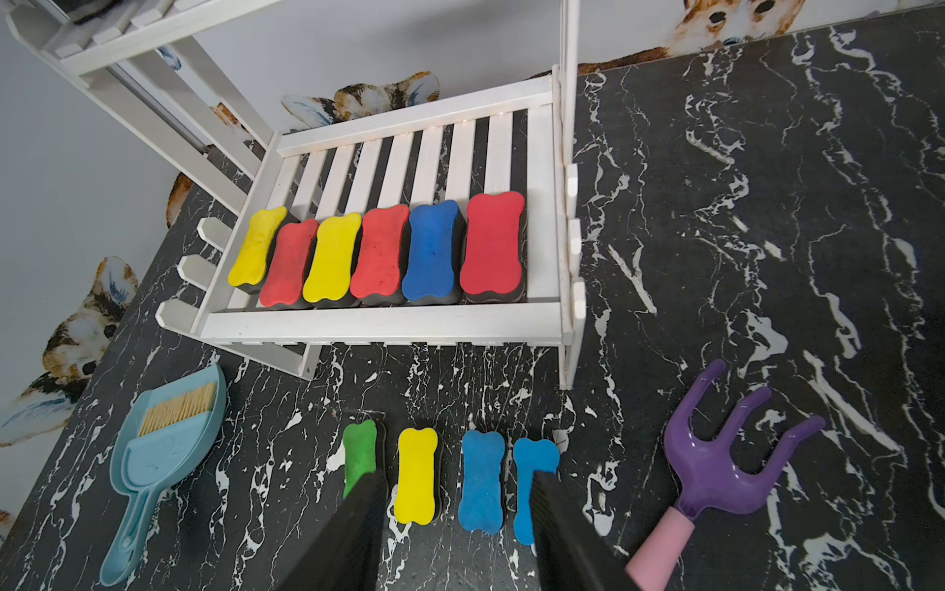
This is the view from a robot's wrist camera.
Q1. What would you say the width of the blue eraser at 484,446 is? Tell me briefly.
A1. About 3.1 centimetres, judging by the image.

